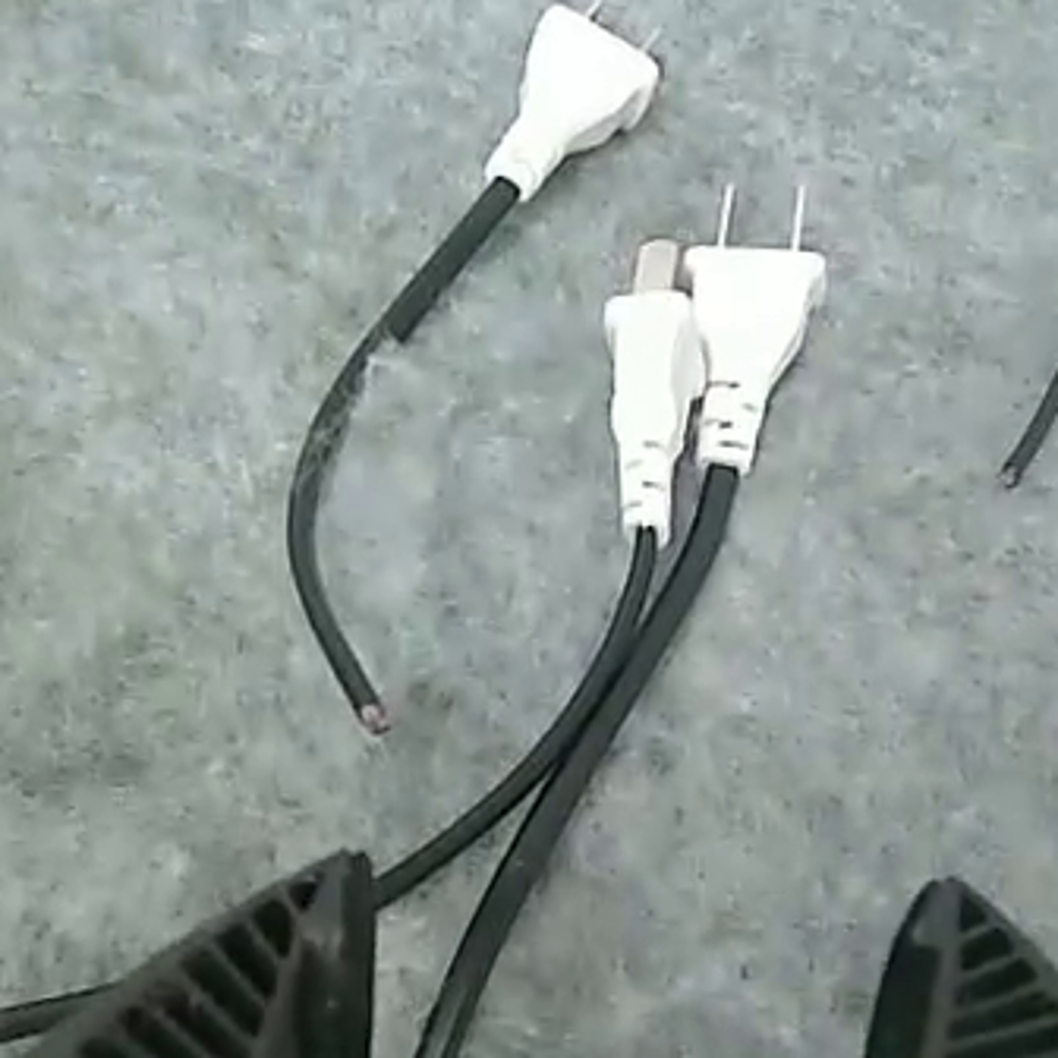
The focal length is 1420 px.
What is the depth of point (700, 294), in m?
0.243
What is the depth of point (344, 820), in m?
0.199
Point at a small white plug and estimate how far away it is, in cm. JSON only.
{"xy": [590, 80], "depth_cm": 25.2}
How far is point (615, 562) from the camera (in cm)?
22.5
